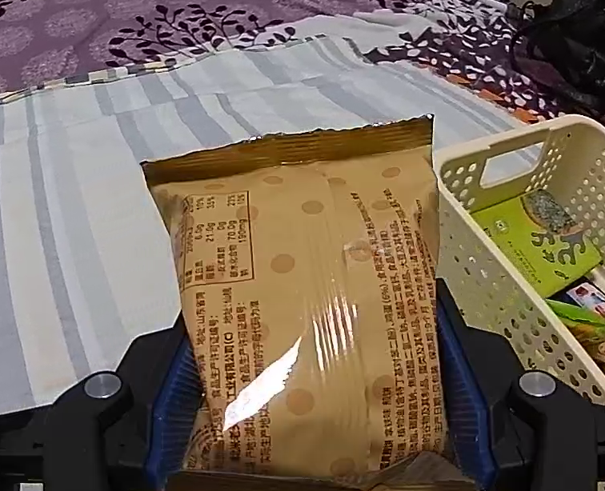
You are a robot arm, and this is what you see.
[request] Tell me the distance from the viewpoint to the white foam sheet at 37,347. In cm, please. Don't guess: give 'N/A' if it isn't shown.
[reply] N/A
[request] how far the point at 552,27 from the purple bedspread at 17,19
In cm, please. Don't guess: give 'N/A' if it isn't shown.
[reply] approximately 101.0 centimeters
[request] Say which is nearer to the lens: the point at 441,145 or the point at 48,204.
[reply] the point at 48,204
